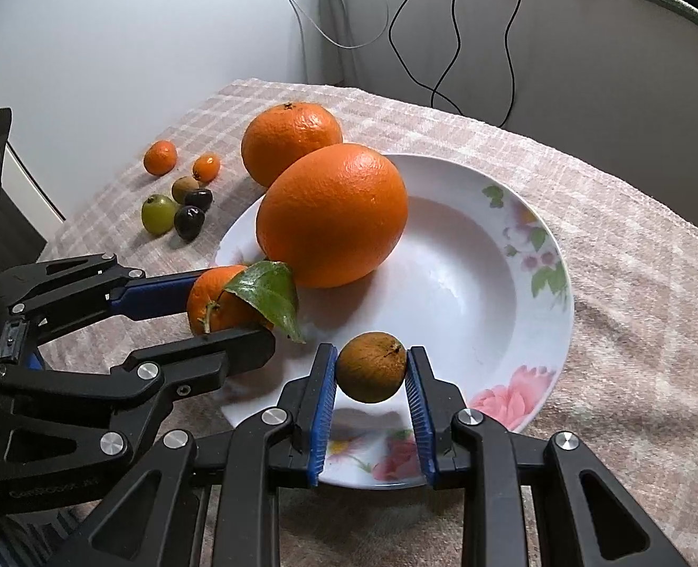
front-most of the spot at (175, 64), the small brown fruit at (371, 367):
The small brown fruit at (371, 367).
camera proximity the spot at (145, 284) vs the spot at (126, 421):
The spot at (126, 421).
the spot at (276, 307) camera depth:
0.12 m.
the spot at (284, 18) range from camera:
0.44 m.
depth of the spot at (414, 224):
0.18 m.
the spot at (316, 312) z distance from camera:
0.17 m.
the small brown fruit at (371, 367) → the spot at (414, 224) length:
0.10 m.
